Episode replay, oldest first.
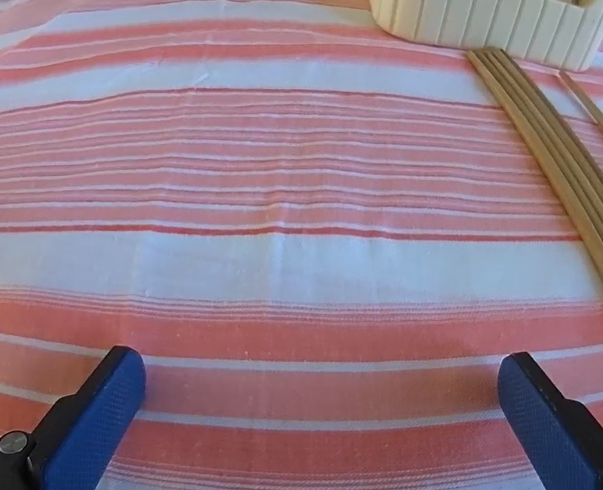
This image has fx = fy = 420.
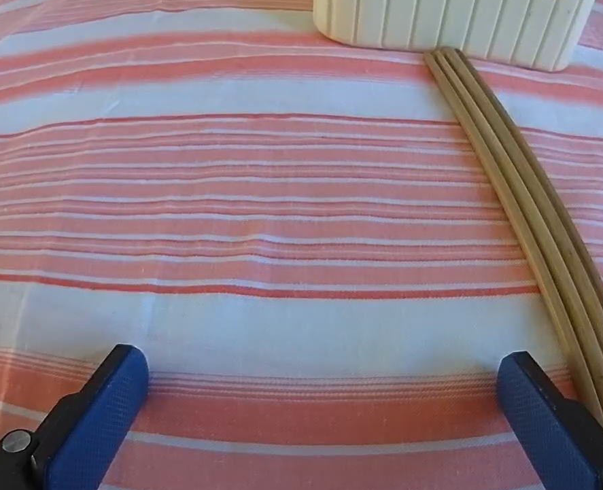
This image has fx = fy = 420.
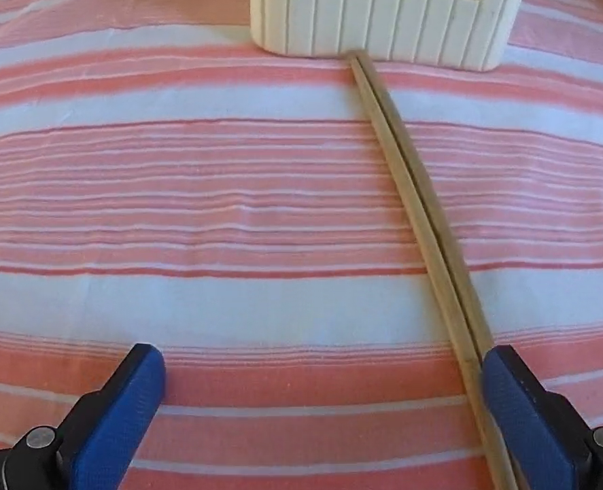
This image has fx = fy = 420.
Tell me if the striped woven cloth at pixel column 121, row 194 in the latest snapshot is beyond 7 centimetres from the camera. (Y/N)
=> Y
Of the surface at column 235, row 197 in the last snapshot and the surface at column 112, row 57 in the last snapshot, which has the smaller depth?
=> The surface at column 235, row 197 in the last snapshot is nearer.
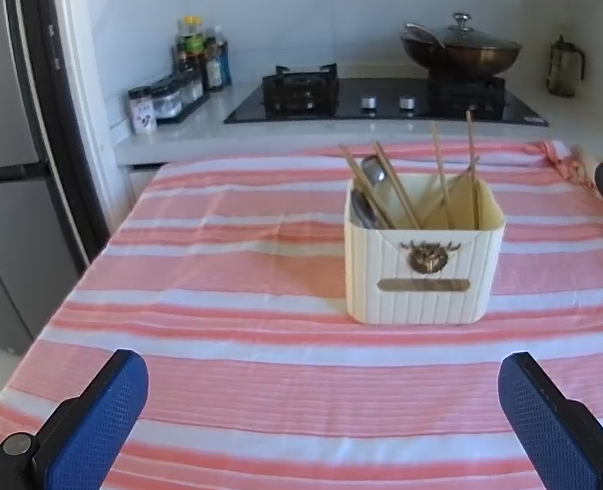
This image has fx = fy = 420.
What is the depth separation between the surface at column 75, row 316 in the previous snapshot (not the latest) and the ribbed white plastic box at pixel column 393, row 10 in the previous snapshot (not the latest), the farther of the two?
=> 7.0 centimetres farther.
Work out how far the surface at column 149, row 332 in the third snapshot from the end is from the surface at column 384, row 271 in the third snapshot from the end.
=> Best guess: 7.3 centimetres.
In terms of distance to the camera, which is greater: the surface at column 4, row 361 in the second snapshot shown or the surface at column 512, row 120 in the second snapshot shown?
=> The surface at column 512, row 120 in the second snapshot shown is further.
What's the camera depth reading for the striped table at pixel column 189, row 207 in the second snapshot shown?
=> I'd say 14.2 centimetres.
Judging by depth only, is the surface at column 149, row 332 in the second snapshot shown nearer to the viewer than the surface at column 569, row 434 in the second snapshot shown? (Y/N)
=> N
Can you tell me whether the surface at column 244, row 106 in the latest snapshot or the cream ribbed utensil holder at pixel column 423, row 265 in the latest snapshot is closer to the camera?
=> The cream ribbed utensil holder at pixel column 423, row 265 in the latest snapshot, I think.
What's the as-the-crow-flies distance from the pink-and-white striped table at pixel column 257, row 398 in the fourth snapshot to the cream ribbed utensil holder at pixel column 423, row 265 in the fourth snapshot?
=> Straight line: 20.6 centimetres.
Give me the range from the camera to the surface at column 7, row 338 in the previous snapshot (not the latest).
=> It's 11.7 centimetres away.
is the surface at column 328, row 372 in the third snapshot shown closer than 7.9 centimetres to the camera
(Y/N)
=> N
